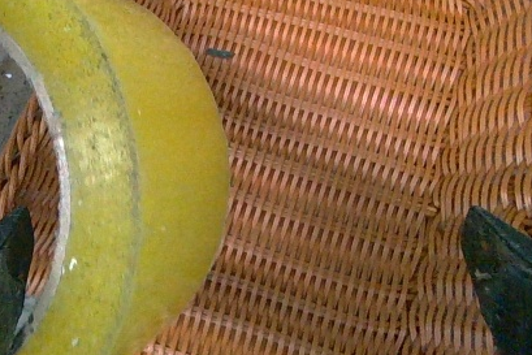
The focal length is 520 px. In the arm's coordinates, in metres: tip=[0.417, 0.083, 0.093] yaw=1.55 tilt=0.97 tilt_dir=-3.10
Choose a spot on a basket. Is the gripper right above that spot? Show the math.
Basket: at (386, 18)
Where the gripper would land: (236, 299)
Gap right in the image ≈ 0.093 m
Gap up in the image ≈ 0.156 m
Image right, in the arm's axes = (cos(yaw), sin(yaw)) = (cos(1.55), sin(1.55)) = (0.021, 1.000)
Image up, in the arm's axes = (-sin(yaw), cos(yaw)) = (-1.000, 0.021)
Move = gap right * image right + gap up * image up = 0.093 * (0.021, 1.000) + 0.156 * (-1.000, 0.021) = (-0.154, 0.096) m
New position = tip + move = (0.417, 0.083) + (-0.154, 0.096) = (0.263, 0.179) m
Distance to move = sqrt((-0.154)^2 + 0.096^2) = 0.181 m
Lined up (within 0.02 m)? 0.181 >= 0.02, so no
